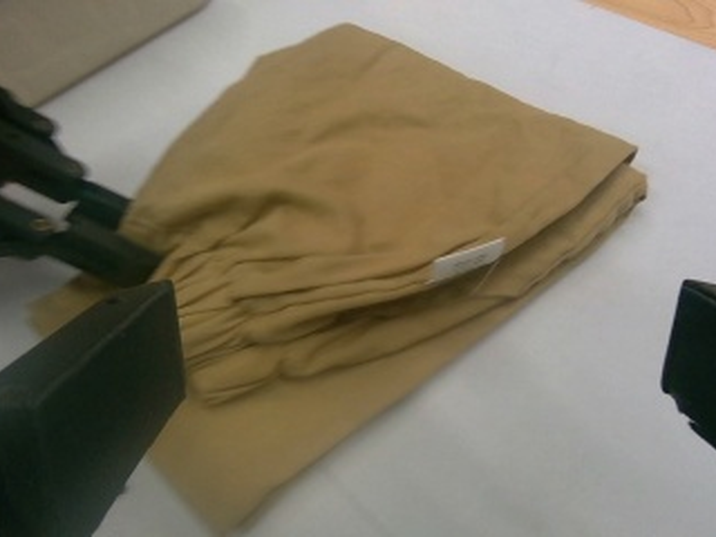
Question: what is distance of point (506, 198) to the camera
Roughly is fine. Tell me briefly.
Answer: From the viewpoint of this photo, point (506, 198) is 200 millimetres away.

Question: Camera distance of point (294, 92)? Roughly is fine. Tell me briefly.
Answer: Point (294, 92) sits 236 millimetres from the camera.

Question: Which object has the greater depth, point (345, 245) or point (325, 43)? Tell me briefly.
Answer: Ranking point (345, 245) and point (325, 43) by depth, the farther comes out as point (325, 43).

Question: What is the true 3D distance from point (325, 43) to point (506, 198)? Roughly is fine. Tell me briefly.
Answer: The actual distance between point (325, 43) and point (506, 198) is close to 131 millimetres.

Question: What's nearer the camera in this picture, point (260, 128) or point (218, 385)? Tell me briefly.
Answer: Comparing point (260, 128) with point (218, 385), the nearer to the camera is point (218, 385).

